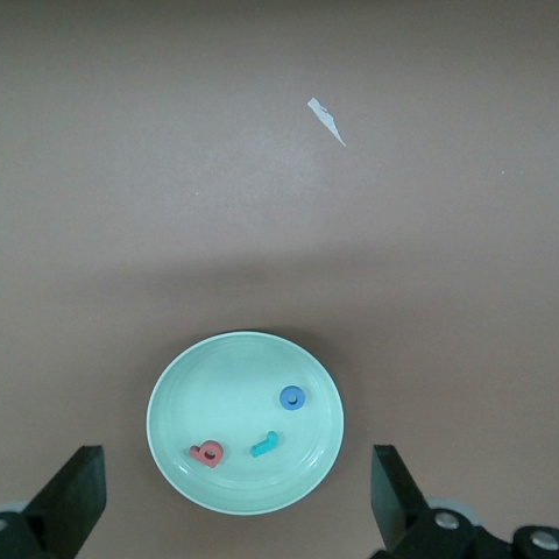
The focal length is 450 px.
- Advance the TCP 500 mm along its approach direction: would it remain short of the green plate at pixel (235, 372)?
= no
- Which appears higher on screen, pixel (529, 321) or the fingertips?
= pixel (529, 321)
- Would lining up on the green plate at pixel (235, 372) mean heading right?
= no
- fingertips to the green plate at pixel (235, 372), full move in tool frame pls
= left: 23 mm, down: 54 mm, forward: 299 mm
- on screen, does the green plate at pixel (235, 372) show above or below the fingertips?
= above
